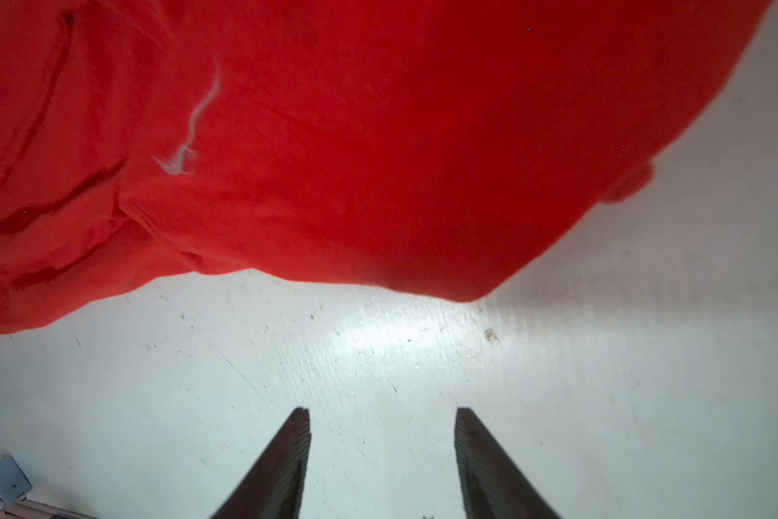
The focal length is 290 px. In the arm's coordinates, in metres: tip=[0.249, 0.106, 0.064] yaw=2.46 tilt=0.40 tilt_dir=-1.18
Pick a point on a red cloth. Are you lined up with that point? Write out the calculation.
Red cloth: at (347, 171)
Going straight down, the gripper lands at: (416, 335)
Gap right in the picture ≈ -0.021 m
Gap up in the picture ≈ 0.073 m
Picture right, in the arm's axes = (cos(yaw), sin(yaw)) = (cos(2.46), sin(2.46)) = (-0.777, 0.630)
Picture up, in the arm's axes = (-sin(yaw), cos(yaw)) = (-0.630, -0.777)
Move = gap right * picture right + gap up * picture up = -0.021 * (-0.777, 0.630) + 0.073 * (-0.630, -0.777) = (-0.030, -0.070) m
Target = tip + move = (0.249, 0.106) + (-0.030, -0.070) = (0.219, 0.036) m
Distance to move = sqrt((-0.030)^2 + (-0.070)^2) = 0.076 m
Lined up (within 0.02 m)? 0.076 >= 0.02, so no
